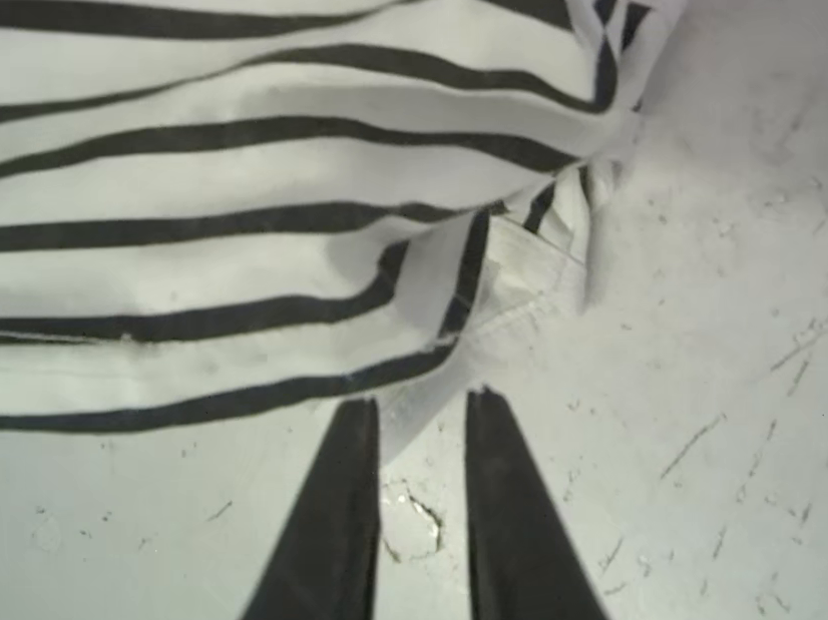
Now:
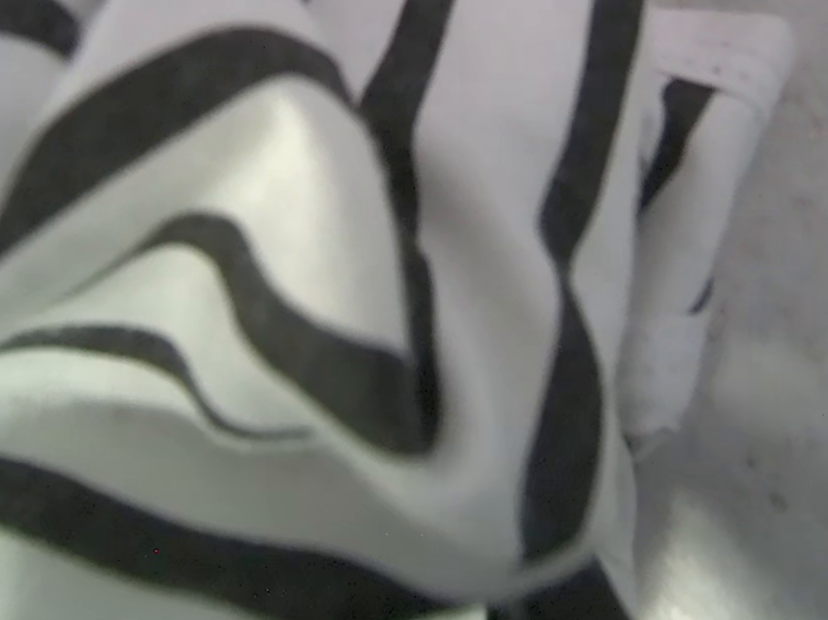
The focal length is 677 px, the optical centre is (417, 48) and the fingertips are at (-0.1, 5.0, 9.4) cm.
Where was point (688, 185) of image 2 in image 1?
[636, 49]
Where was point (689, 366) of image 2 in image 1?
[627, 145]
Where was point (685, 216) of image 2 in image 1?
[634, 64]
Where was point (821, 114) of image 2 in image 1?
[696, 25]
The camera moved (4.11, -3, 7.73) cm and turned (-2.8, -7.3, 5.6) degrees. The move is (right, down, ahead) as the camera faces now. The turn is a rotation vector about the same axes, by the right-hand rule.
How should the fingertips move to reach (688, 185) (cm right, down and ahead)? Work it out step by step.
In image 1: (636, 49)
Lens distortion: small
Corrected for the turn = (636, 49) rotated by (2.8, 7.3, -5.6) degrees = (734, -12)
Disparity in y = -12 − 185 = -197 px
Pixels from centre = -12 − 48 = -60 px
Depth = (focal length × move down − pixels from centre × move ahead) ÷ disparity = (677 × (-3) − (-60) × 7.73) ÷ (-197) = (-2031 − (-463.8)) ÷ (-197) = -1567.2 ÷ (-197) = 8.0 cm
Right of the camera = (x − centre x) × depth ÷ focal length = (688 − 417) × 8.0 ÷ 677 = 3.2 cm
Down from the camera = (y − centre y) × depth ÷ focal length = (185 − 48) × 8.0 ÷ 677 = 1.6 cm
Offset = (right, down, depth) − fingertips = (3.2, 1.6, 8.0) − (-0.1, 5.0, 9.4) = (3.3, -3.4, -1.4) cm
Between the fingers? no
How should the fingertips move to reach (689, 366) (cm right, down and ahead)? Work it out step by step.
In image 1: (627, 145)
Lens distortion: small
Corrected for the turn = (627, 145) rotated by (2.8, 7.3, -5.6) degrees = (732, 89)
Disparity in y = 89 − 366 = -277 px
Pixels from centre = 89 − 48 = 41 px
Depth = (focal length × move down − pixels from centre × move ahead) ÷ disparity = (677 × (-3) − 41 × 7.73) ÷ (-277) = (-2031 − 316.93) ÷ (-277) = -2347.93 ÷ (-277) = 8.5 cm
Right of the camera ≈ 3.4 cm
Down from the camera ≈ 3.7 cm
Offset = (right, down, depth) − fingertips = (3.4, 3.7, 8.5) − (-0.1, 5.0, 9.4) = (3.5, -1.3, -0.9) cm
Between the fingers? maybe
